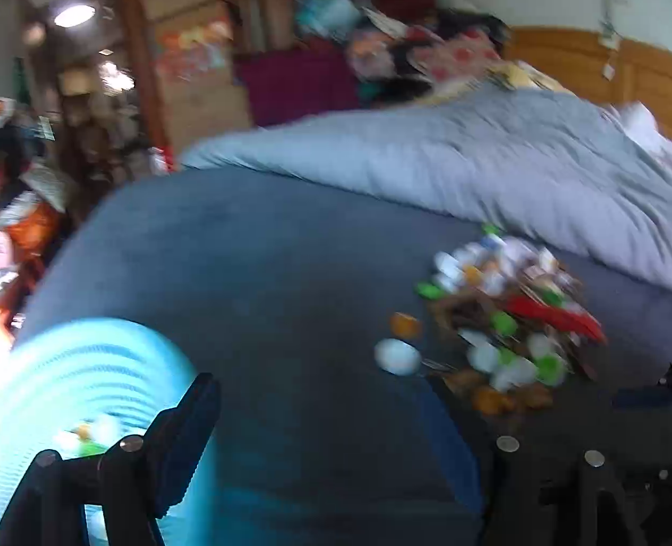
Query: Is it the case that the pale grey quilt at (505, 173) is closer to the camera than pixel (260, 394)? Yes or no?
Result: no
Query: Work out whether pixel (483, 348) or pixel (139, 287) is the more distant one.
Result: pixel (139, 287)
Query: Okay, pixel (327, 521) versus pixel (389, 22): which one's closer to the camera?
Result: pixel (327, 521)
